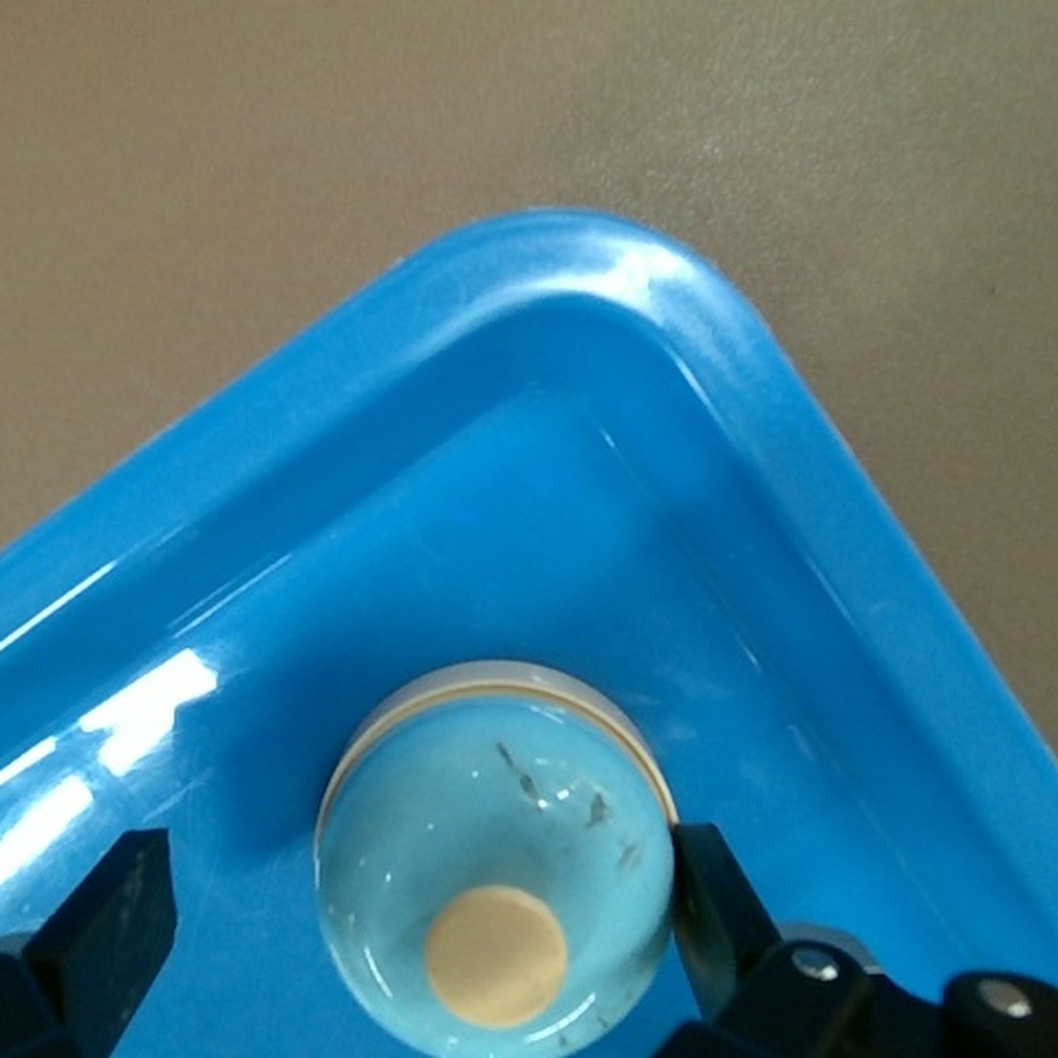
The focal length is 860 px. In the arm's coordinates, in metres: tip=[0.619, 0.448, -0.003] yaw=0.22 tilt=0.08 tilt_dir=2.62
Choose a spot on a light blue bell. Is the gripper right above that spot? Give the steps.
Light blue bell: pixel (494, 871)
Where the gripper would land: (420, 843)
Offset right in the image ≈ 0.016 m
Offset up in the image ≈ 0.016 m, ignoring height (the point only appears below the landing spot because of the viewpoint)
Image right, in the arm's axes = (cos(yaw), sin(yaw)) = (cos(0.22), sin(0.22)) = (0.976, 0.218)
Image up, in the arm's axes = (-sin(yaw), cos(yaw)) = (-0.218, 0.976)
Move = offset right * image right + offset up * image up = 0.016 * (0.976, 0.218) + 0.016 * (-0.218, 0.976) = (0.012, 0.019) m
Goal = tip + move = (0.619, 0.448) + (0.012, 0.019) = (0.631, 0.467) m
Length of the move = sqrt(0.012^2 + 0.019^2) = 0.022 m
Lined up (within 0.02 m)? 0.022 >= 0.02, so no
